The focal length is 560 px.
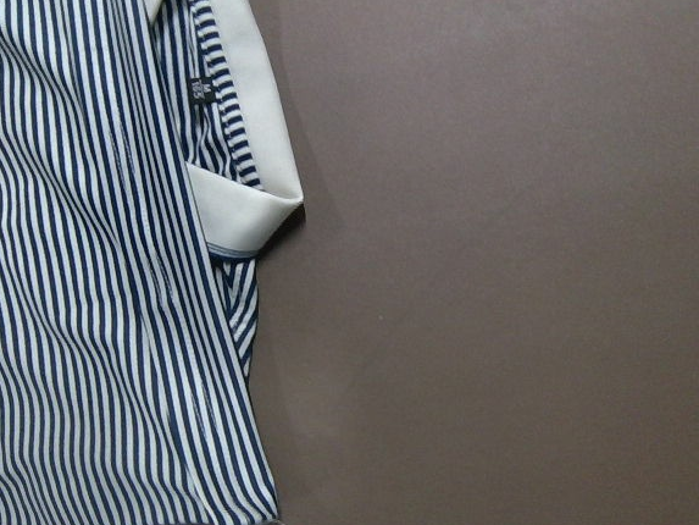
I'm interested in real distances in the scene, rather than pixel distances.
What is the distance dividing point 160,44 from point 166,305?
13.9 cm

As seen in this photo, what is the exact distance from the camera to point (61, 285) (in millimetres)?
305

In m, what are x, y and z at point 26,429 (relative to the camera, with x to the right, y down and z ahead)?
(-0.176, 0.091, 0.306)

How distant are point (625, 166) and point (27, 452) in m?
0.34

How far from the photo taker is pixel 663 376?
0.841ft

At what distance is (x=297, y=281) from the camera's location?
0.948ft

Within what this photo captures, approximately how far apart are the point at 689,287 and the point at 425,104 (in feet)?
0.49

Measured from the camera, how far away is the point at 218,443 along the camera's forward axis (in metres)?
0.28

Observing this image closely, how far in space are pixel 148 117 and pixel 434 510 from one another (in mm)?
242

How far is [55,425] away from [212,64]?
210 millimetres

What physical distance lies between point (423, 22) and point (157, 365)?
22.0cm

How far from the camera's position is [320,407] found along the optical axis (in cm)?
28.3

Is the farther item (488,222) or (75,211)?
(75,211)

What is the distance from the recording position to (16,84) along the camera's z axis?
313 mm

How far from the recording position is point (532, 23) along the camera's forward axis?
0.896 feet

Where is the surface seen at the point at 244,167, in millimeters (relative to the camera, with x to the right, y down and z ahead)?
(-53, -48, 285)

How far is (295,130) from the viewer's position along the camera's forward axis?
292 millimetres

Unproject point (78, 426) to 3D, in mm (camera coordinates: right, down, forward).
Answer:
(-145, 88, 301)

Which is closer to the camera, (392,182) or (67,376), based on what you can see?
(392,182)

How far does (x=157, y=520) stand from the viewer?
29.2 cm
